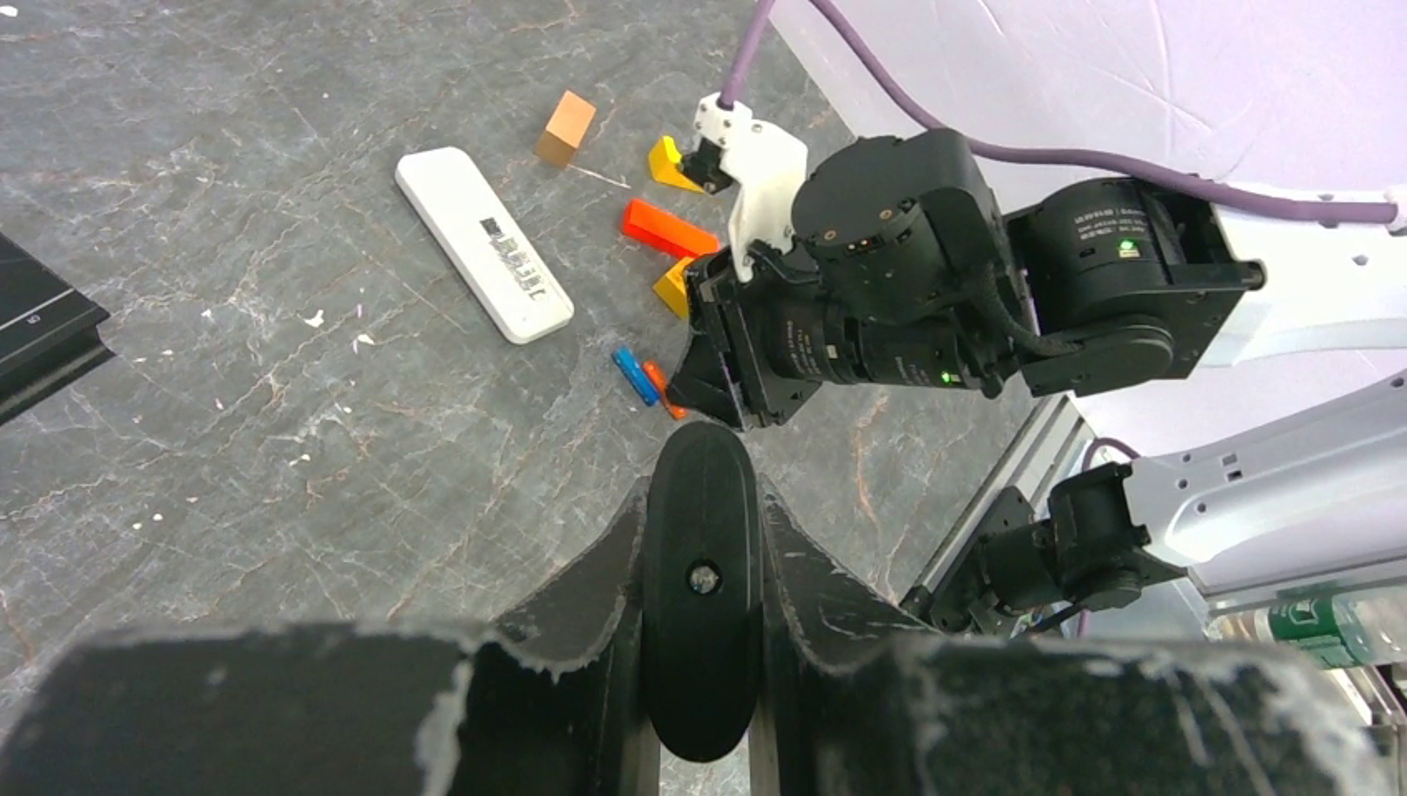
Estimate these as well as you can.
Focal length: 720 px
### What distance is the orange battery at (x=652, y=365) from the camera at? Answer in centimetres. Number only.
47.1

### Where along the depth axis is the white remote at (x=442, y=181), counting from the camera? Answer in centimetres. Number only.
42.4

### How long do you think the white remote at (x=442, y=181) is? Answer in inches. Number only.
5.2

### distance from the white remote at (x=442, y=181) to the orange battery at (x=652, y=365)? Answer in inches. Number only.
6.6

